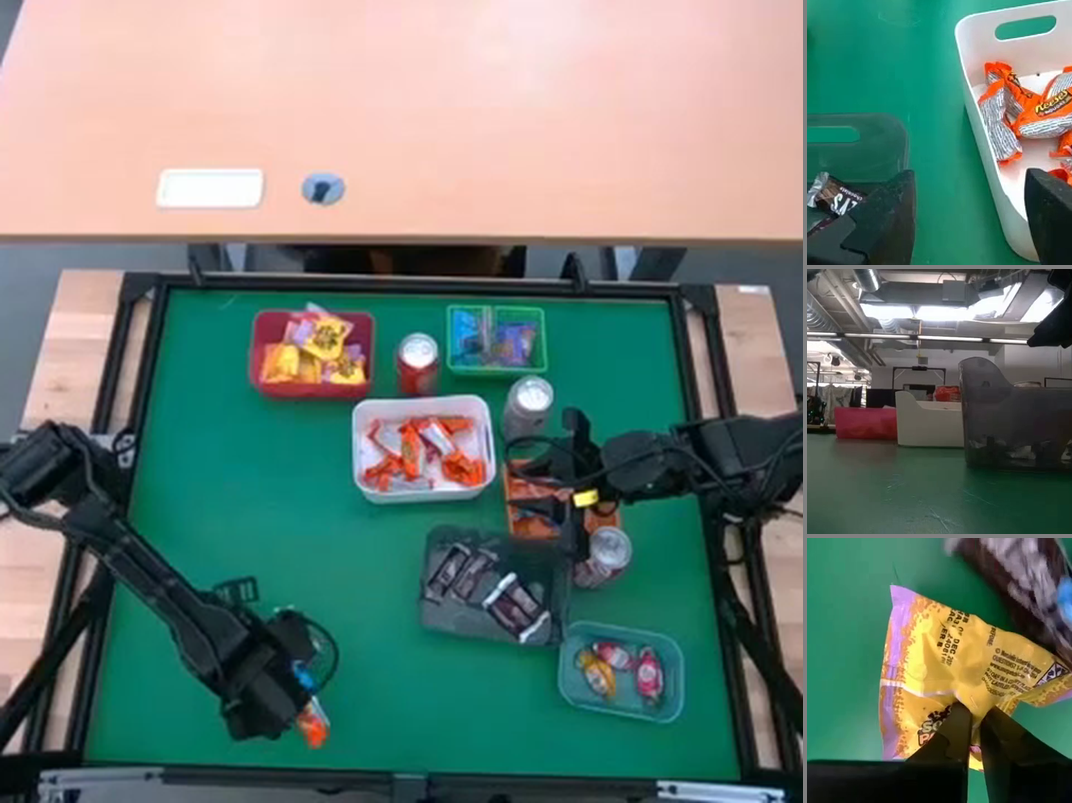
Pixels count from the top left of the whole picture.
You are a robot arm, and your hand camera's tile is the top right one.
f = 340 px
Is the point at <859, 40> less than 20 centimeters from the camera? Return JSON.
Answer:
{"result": false}
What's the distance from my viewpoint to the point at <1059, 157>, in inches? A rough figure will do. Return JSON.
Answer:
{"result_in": 11}
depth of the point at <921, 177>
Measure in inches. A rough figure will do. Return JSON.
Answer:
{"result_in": 12}
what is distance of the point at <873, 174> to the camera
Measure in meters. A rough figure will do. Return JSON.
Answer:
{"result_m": 0.28}
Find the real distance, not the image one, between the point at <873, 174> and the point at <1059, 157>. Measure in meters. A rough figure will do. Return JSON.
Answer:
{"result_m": 0.15}
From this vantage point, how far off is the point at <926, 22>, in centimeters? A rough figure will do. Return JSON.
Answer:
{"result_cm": 43}
